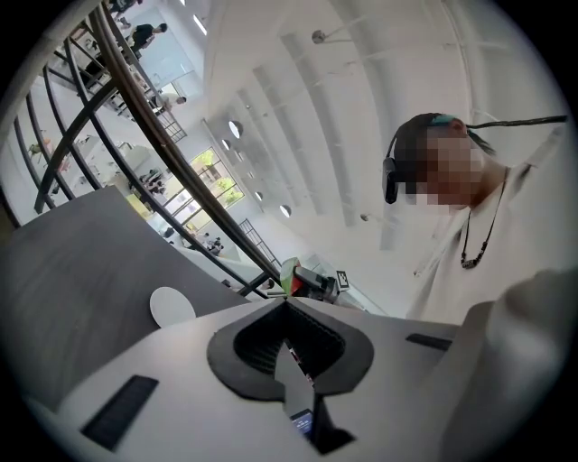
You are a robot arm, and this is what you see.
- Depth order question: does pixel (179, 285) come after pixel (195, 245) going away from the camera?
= Nope.
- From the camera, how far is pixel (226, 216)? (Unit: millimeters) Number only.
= 634
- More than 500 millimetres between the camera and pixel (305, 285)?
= Nope.
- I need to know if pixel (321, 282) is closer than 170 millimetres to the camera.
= Nope.
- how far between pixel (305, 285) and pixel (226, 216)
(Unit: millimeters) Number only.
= 504
